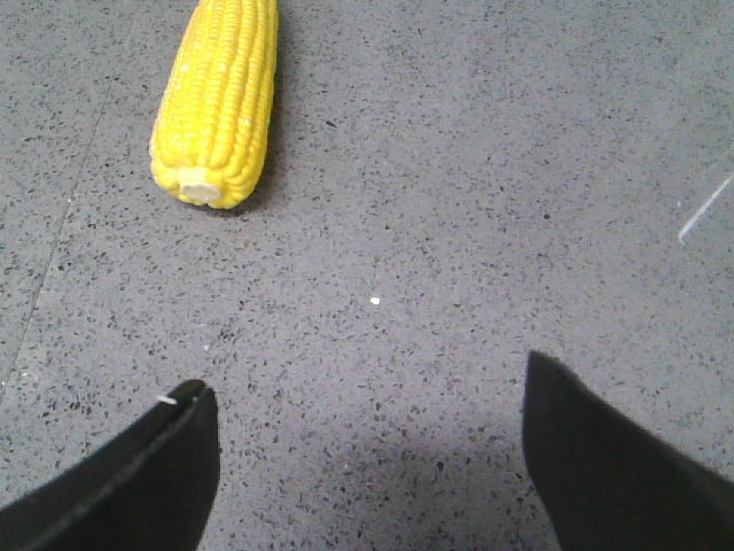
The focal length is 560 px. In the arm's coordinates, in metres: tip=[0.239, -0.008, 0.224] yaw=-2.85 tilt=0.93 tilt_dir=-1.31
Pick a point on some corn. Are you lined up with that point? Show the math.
Corn: pixel (210, 129)
Spot straight below the gripper: (366, 512)
Gap right in the picture ≈ -0.067 m
Gap up in the picture ≈ 0.146 m
Picture right, in the arm's axes = (cos(yaw), sin(yaw)) = (cos(-2.85), sin(-2.85)) = (-0.958, -0.287)
Picture up, in the arm's axes = (-sin(yaw), cos(yaw)) = (0.287, -0.958)
Move = gap right × picture right + gap up × picture up = -0.067 × (-0.958, -0.287) + 0.146 × (0.287, -0.958) = (0.106, -0.121) m
Target = tip + move = (0.239, -0.008) + (0.106, -0.121) = (0.345, -0.129) m
Length of the move = √(0.106² + (-0.121)²) = 0.161 m
Lined up (within 0.02 m)? 0.161 ≥ 0.02, so no
